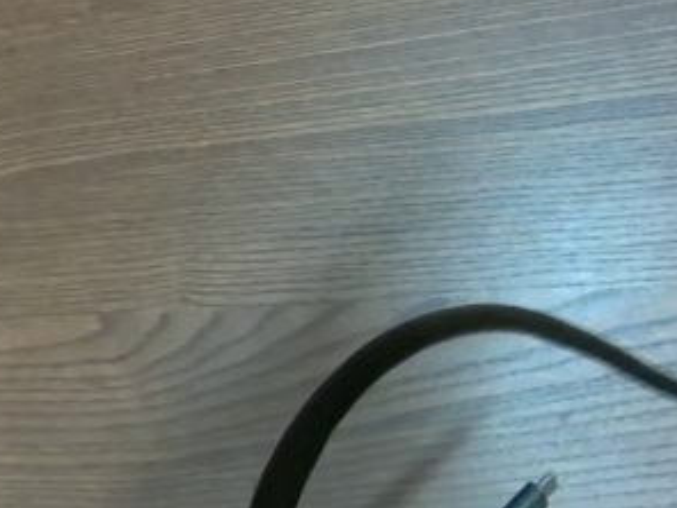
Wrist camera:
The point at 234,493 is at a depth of 38.6cm.
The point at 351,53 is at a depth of 40.8cm.
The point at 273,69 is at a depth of 41.2cm.
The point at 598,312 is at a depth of 37.7cm.
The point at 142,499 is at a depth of 39.1cm.
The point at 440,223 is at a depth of 39.1cm.
